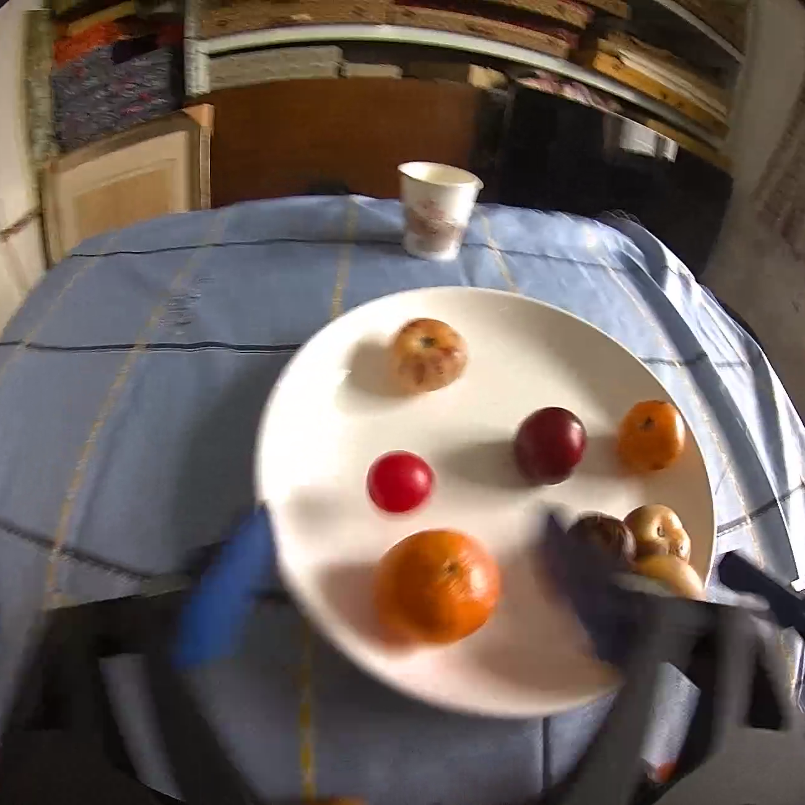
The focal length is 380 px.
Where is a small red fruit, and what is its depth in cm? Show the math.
Pixel: (400, 482)
Edges: (400, 451), (400, 514)
Apparent span = 514 - 451 = 63 px
True span ≈ 2.5 cm
Depth = focal length × true span / apparent span = 380 × 2.5 / 63 = 15.1 cm
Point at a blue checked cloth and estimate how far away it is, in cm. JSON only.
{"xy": [161, 384], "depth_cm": 22.3}
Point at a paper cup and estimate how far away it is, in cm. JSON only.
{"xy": [438, 211], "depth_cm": 30.8}
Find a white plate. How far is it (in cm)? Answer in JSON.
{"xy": [533, 322], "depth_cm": 26.1}
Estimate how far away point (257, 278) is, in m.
0.309
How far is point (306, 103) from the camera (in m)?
0.798
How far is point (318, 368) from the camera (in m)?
0.205
